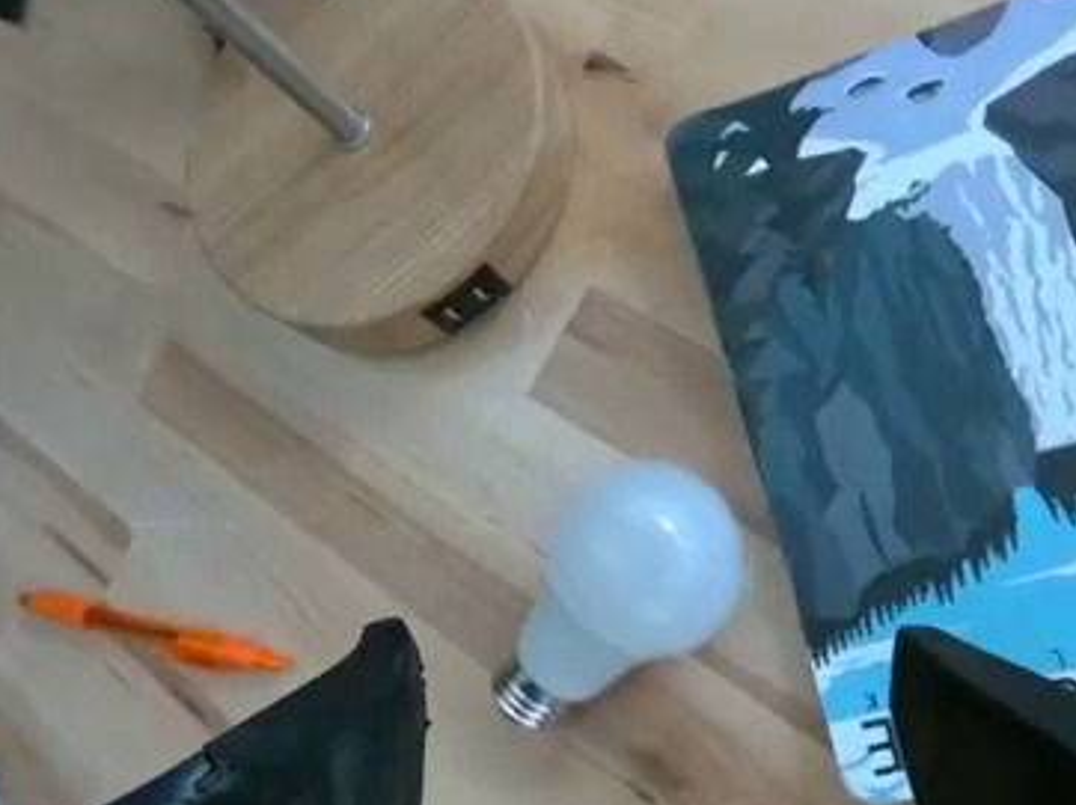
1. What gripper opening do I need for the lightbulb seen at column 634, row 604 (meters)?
~0.043 m
